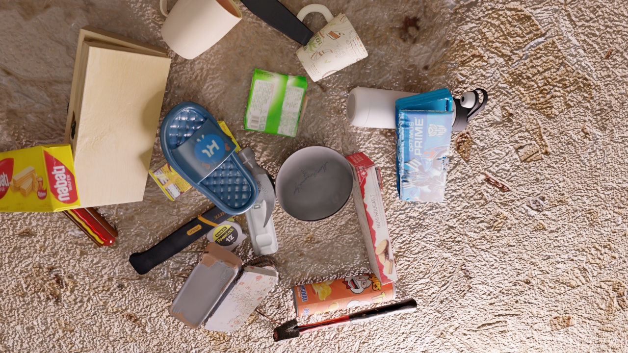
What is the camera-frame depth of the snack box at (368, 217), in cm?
88.8
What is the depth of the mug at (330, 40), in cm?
73.6
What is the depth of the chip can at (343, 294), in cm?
95.5
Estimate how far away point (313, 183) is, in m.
0.805
